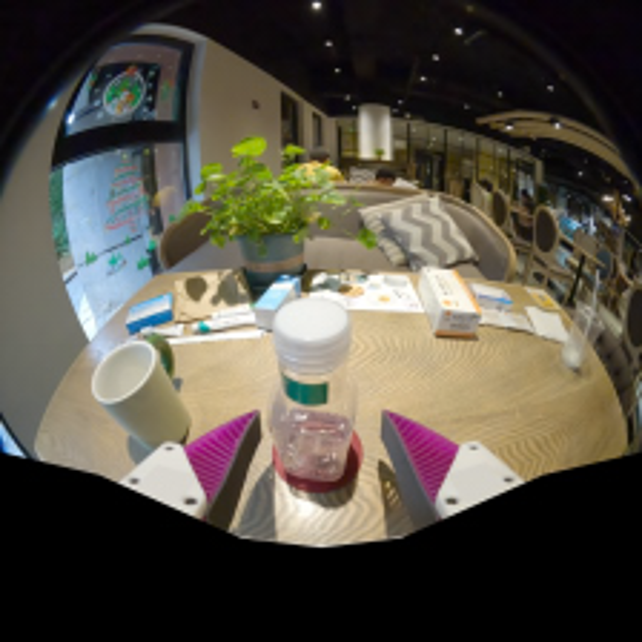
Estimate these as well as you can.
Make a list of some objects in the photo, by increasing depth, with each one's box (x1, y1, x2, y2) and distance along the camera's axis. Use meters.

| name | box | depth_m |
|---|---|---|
| clear plastic bottle | [269, 298, 355, 481] | 0.133 |
| white cup | [92, 341, 192, 447] | 0.211 |
| red round coaster | [272, 430, 364, 493] | 0.217 |
| white orange box | [418, 267, 481, 338] | 0.367 |
| green potted plant | [181, 138, 347, 295] | 0.372 |
| light blue box | [252, 275, 301, 330] | 0.410 |
| brown paper bag | [175, 269, 252, 324] | 0.431 |
| chevron pillow | [381, 198, 479, 272] | 1.076 |
| wooden chair | [158, 212, 209, 269] | 1.162 |
| beige sofa | [172, 183, 516, 281] | 1.260 |
| chevron pillow | [350, 166, 375, 183] | 3.238 |

